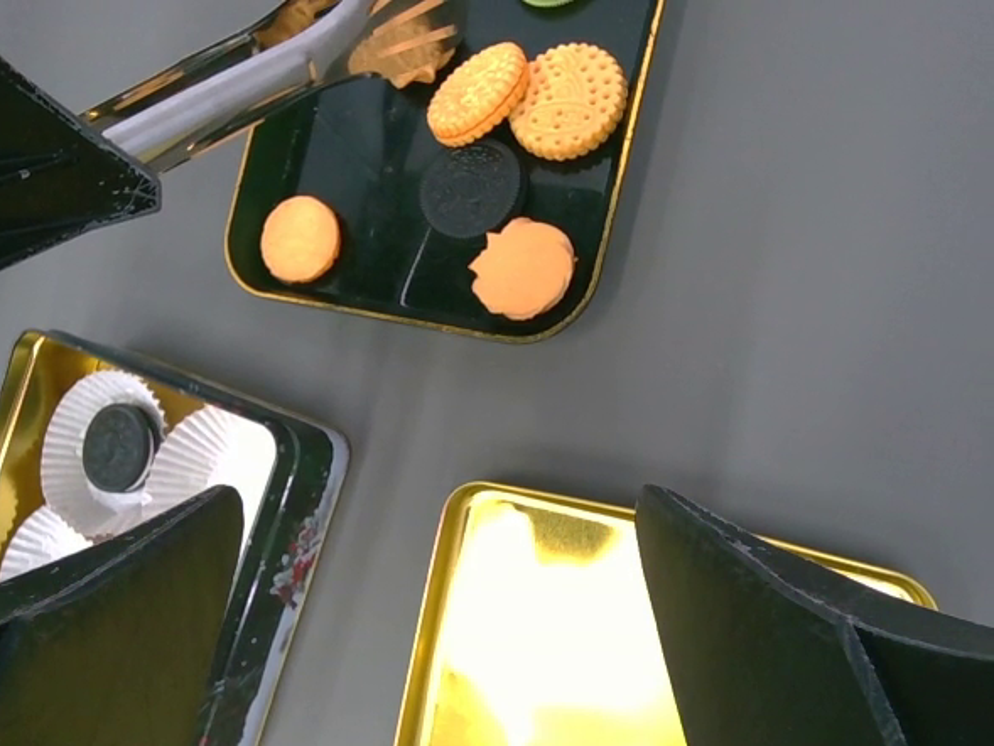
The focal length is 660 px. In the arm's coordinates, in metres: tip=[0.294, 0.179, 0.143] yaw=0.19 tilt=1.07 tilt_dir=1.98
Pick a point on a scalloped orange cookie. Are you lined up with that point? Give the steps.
Scalloped orange cookie: at (572, 108)
Going straight down, the gripper lands at: (558, 507)
Offset right in the image ≈ 0.013 m
Offset up in the image ≈ 0.159 m
Image right, in the arm's axes = (cos(yaw), sin(yaw)) = (cos(0.19), sin(0.19)) = (0.982, 0.189)
Image up, in the arm's axes = (-sin(yaw), cos(yaw)) = (-0.189, 0.982)
Move = offset right * image right + offset up * image up = 0.013 * (0.982, 0.189) + 0.159 * (-0.189, 0.982) = (-0.017, 0.159) m
Target = tip + move = (0.294, 0.179) + (-0.017, 0.159) = (0.277, 0.338) m
Length of the move = sqrt((-0.017)^2 + 0.159^2) = 0.160 m
Lined up (within 0.02 m)? 0.160 >= 0.02, so no
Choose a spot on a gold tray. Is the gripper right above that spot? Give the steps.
Gold tray: at (539, 708)
Going straight down, the gripper lands at: (558, 507)
Offset right in the image ≈ -0.011 m
Offset up in the image ≈ -0.080 m
Image right, in the arm's axes = (cos(yaw), sin(yaw)) = (cos(0.19), sin(0.19)) = (0.982, 0.189)
Image up, in the arm's axes = (-sin(yaw), cos(yaw)) = (-0.189, 0.982)
Move = offset right * image right + offset up * image up = -0.011 * (0.982, 0.189) + (-0.080) * (-0.189, 0.982) = (0.004, -0.081) m
Target = tip + move = (0.294, 0.179) + (0.004, -0.081) = (0.298, 0.098) m
Length of the move = sqrt(0.004^2 + (-0.081)^2) = 0.081 m
Lined up (within 0.02 m)? 0.081 >= 0.02, so no
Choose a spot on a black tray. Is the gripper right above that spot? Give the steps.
Black tray: at (355, 147)
Going straight down, the gripper lands at: (558, 507)
Offset right in the image ≈ -0.094 m
Offset up in the image ≈ 0.172 m
Image right, in the arm's axes = (cos(yaw), sin(yaw)) = (cos(0.19), sin(0.19)) = (0.982, 0.189)
Image up, in the arm's axes = (-sin(yaw), cos(yaw)) = (-0.189, 0.982)
Move = offset right * image right + offset up * image up = -0.094 * (0.982, 0.189) + 0.172 * (-0.189, 0.982) = (-0.125, 0.151) m
Target = tip + move = (0.294, 0.179) + (-0.125, 0.151) = (0.169, 0.330) m
Length of the move = sqrt((-0.125)^2 + 0.151^2) = 0.196 m
Lined up (within 0.02 m)? 0.196 >= 0.02, so no
